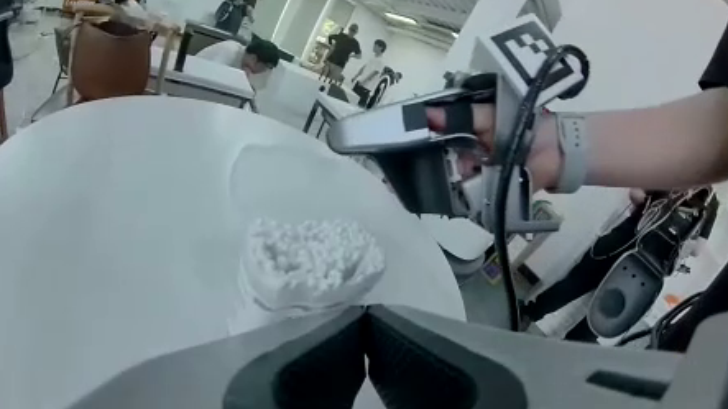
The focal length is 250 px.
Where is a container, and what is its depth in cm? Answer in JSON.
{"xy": [311, 255], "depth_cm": 11.1}
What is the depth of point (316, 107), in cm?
181.2
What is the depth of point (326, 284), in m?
0.103
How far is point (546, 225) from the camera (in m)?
0.167
